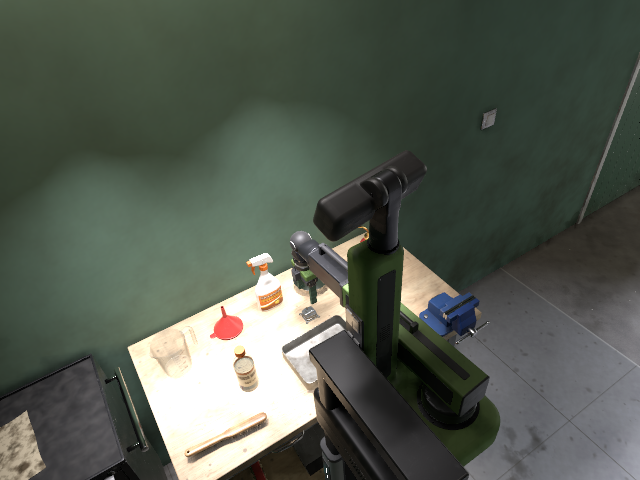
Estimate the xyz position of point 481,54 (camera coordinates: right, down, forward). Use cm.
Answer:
(68.2, -78.4, 200.1)

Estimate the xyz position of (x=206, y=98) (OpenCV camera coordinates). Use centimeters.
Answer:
(-34.8, -43.3, 145.0)

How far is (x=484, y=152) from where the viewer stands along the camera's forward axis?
2396 millimetres

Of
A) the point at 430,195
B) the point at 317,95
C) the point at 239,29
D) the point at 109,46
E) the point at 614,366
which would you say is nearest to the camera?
the point at 109,46

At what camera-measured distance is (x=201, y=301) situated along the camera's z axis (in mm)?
1895

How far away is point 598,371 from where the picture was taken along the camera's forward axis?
258.7 cm

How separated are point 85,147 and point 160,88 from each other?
0.882 feet

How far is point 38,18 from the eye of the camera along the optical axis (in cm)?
112.0

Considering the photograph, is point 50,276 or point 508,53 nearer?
point 50,276

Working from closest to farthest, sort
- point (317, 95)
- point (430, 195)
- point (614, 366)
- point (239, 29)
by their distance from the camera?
1. point (239, 29)
2. point (317, 95)
3. point (430, 195)
4. point (614, 366)

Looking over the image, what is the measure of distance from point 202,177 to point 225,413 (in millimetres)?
790

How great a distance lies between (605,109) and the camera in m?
2.832

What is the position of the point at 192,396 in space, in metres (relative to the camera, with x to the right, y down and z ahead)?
(-0.438, 0.538, 1.629)

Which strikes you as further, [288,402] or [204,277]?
[204,277]

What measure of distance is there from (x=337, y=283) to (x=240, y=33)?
794 millimetres

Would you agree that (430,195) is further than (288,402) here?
Yes

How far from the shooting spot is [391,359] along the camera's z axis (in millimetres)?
1239

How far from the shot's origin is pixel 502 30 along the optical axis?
1.991 metres

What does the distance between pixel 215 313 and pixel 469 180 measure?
1.450 metres

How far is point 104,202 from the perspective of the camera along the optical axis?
1453mm

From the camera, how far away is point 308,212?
1951 millimetres

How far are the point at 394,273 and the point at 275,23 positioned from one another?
2.928ft

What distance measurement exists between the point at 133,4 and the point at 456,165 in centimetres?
161.9
